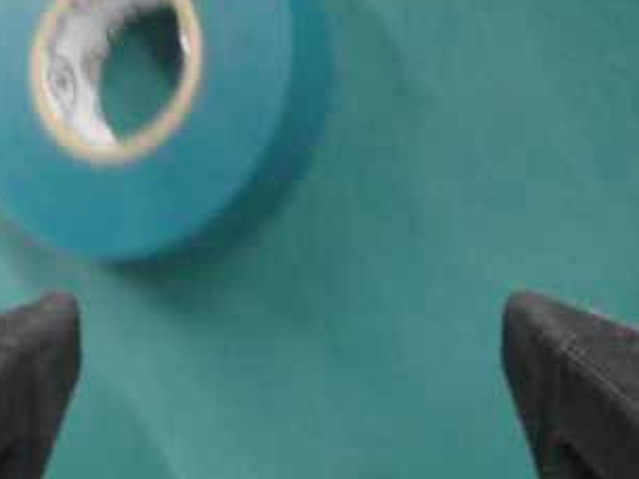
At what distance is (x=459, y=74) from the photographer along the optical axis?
0.757ft

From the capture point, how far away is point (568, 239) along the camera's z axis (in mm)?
219

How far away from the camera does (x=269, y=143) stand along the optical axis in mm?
219

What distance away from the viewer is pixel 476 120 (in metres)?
0.229

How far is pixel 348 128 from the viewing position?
0.235 metres

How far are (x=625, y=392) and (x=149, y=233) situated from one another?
0.385ft

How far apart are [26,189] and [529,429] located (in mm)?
115

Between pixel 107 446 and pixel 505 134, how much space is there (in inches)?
3.62

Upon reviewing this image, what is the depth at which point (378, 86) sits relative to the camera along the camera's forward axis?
23.5 centimetres

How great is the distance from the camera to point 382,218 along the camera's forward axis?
0.232 m

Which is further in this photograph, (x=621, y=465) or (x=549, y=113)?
(x=549, y=113)

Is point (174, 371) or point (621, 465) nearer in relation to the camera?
point (621, 465)

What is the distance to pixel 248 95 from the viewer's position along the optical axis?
8.67 inches

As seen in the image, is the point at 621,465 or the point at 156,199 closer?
the point at 621,465

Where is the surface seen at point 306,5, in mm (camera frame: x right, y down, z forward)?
(-2, -40, 229)

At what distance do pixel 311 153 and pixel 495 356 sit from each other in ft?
0.156

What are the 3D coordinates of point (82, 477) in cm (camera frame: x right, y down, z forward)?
(-4.4, 4.5, 24.7)

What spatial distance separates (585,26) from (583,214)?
0.102ft

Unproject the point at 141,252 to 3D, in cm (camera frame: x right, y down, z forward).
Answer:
(-3.0, 0.2, 22.5)

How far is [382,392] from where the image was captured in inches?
8.98
